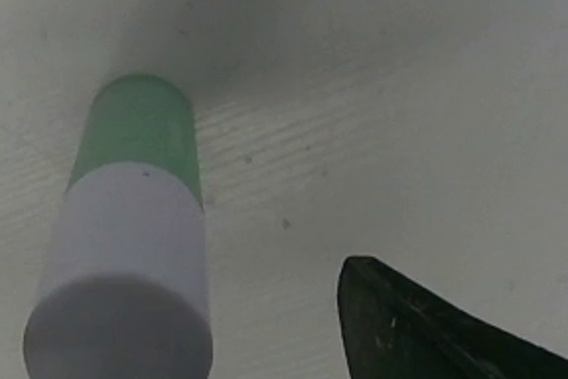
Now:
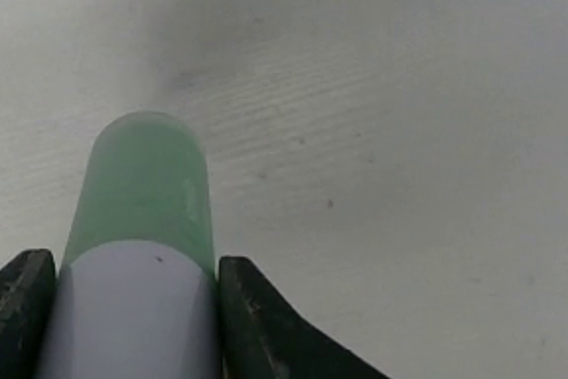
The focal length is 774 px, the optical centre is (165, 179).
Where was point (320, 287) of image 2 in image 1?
[285, 313]
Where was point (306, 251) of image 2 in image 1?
[266, 277]
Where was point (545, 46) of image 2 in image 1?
[502, 34]
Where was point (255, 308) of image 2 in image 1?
on the gripper
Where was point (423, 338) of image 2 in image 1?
hidden
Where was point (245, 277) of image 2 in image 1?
on the gripper
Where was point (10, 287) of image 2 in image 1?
on the gripper
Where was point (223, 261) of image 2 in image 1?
on the gripper
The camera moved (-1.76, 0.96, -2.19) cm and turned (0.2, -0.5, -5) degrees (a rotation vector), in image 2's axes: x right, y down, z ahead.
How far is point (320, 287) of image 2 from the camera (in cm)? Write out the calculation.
In image 1: (285, 313)
Lens distortion: small
Corrected for the turn = (285, 313) rotated by (-0.2, 0.5, 5) degrees = (280, 326)
Disparity in x = 280 − 320 = -40 px
Pixels from centre = 280 − 165 = 115 px
Depth = (focal length × move right − pixels from centre × move ahead) / disparity = (774 × (-1.76) − 115 × (-2.19)) / (-40) = (-1362.24 − (-251.85)) / (-40) = -1110.39 / (-40) = 27.8 cm
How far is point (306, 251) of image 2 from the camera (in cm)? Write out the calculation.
In image 1: (266, 277)
Lens distortion: small
Corrected for the turn = (266, 277) rotated by (-0.2, 0.5, 5) degrees = (264, 289)
Disparity in x = 264 − 306 = -42 px
Pixels from centre = 264 − 165 = 99 px
Depth = (focal length × move right − pixels from centre × move ahead) / disparity = (774 × (-1.76) − 99 × (-2.19)) / (-42) = (-1362.24 − (-216.81)) / (-42) = -1145.43 / (-42) = 27.3 cm
